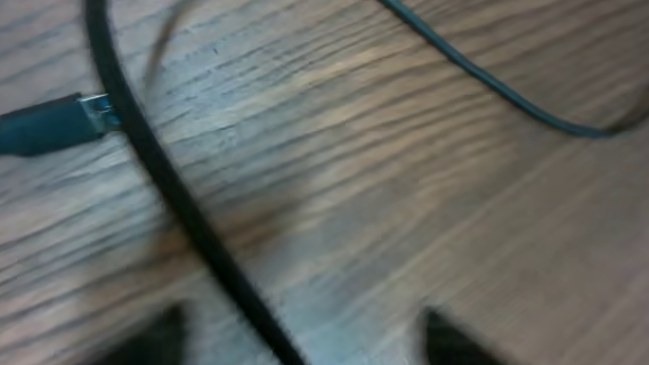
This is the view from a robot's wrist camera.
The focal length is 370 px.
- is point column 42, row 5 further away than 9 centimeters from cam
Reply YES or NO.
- YES
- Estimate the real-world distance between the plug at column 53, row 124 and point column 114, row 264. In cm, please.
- ~5.0 centimeters
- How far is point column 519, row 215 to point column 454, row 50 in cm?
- ~8.1 centimeters
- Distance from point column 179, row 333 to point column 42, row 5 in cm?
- ~11.8 centimeters
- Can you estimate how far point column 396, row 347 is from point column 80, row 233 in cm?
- ~13.0 centimeters
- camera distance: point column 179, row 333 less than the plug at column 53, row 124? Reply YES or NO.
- YES
